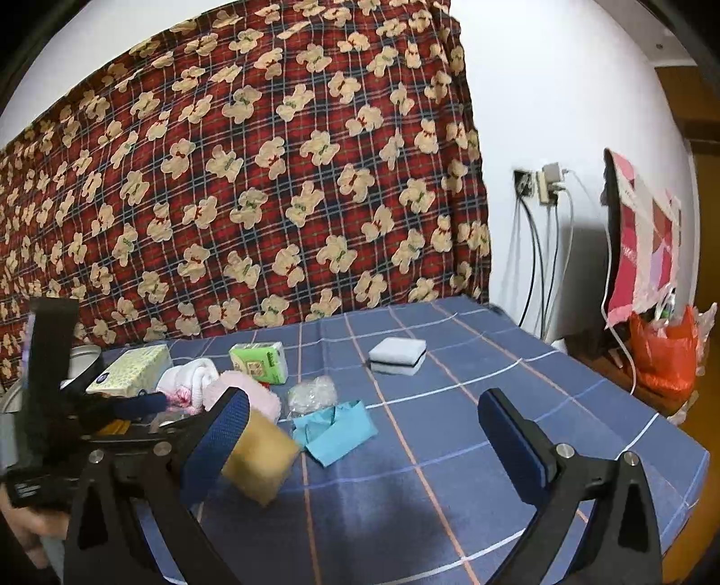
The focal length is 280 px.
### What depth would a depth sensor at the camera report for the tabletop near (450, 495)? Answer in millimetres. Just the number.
161

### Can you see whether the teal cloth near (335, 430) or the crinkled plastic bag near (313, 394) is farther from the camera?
crinkled plastic bag

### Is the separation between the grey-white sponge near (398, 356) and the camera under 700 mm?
yep

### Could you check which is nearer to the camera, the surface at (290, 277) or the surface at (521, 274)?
surface at (290, 277)

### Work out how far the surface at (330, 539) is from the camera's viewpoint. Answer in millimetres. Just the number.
135

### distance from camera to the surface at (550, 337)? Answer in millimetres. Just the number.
706

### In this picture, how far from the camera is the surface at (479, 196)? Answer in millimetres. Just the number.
513

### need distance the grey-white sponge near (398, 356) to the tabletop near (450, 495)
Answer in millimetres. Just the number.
185

